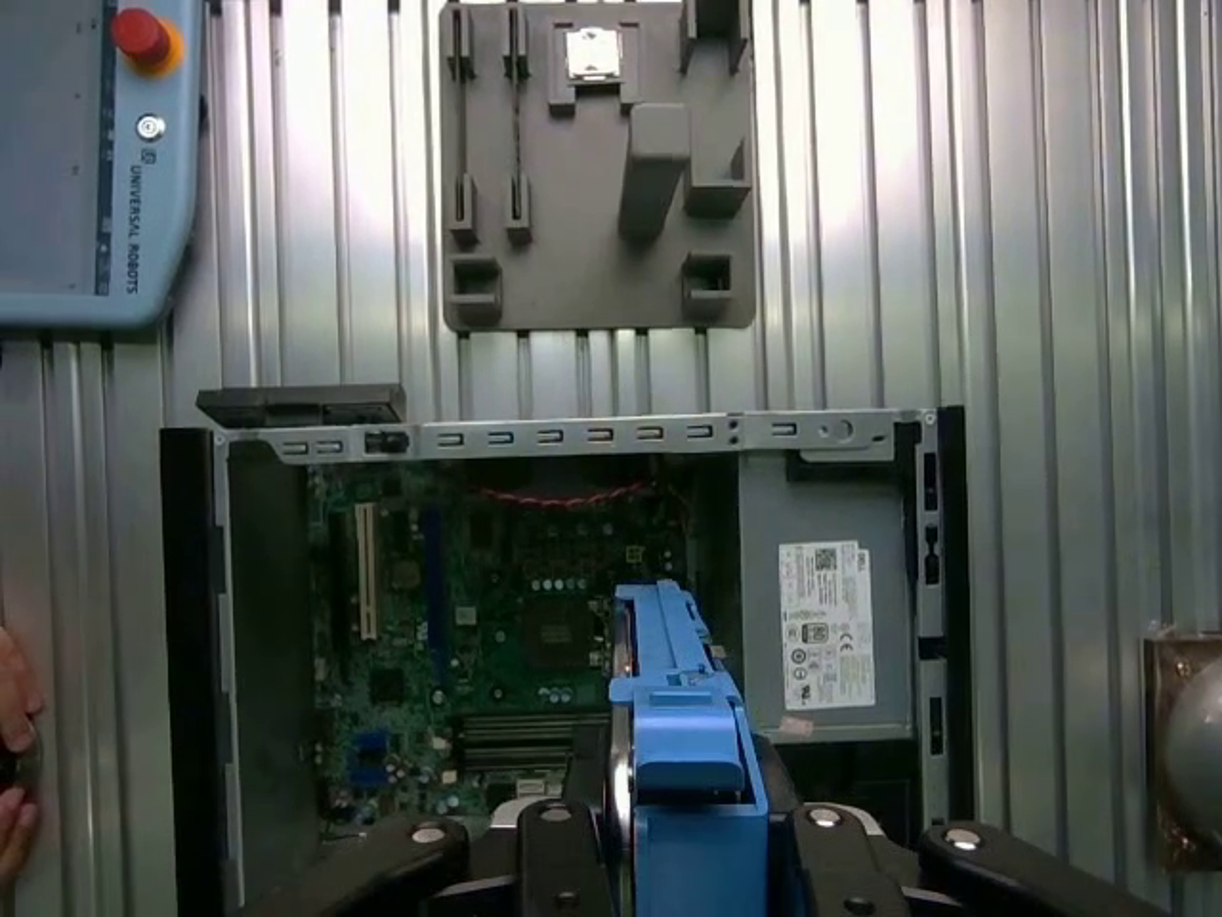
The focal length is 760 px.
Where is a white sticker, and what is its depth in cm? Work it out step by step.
Pixel: (827, 621)
Edge pixels: (823, 543), (829, 707)
Span in the image = sqrt((829 - 823)^2 + (707 - 543)^2) = 164 px
True span: about 7.7 cm
Depth = focal length * true span / span in the image = 760 * 7.7 / 164 = 35.7 cm
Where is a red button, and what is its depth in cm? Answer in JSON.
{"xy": [140, 35], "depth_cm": 44.8}
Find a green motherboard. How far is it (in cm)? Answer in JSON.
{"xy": [497, 614], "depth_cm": 49.0}
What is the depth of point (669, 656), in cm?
18.0
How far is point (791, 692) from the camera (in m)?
0.352
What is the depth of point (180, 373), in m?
0.504
